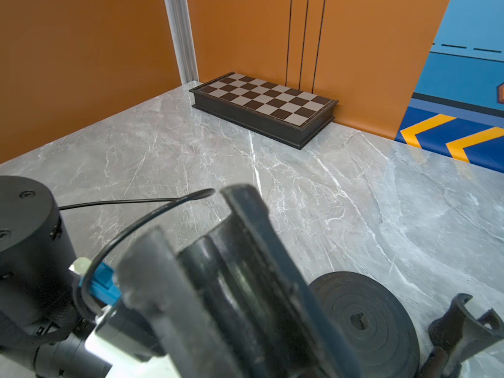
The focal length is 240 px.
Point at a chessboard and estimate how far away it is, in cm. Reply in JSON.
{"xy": [287, 113], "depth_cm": 49.2}
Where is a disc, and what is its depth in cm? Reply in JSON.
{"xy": [361, 306], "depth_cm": 23.7}
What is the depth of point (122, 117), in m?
0.575
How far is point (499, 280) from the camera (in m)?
0.278
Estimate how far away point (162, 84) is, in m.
0.712
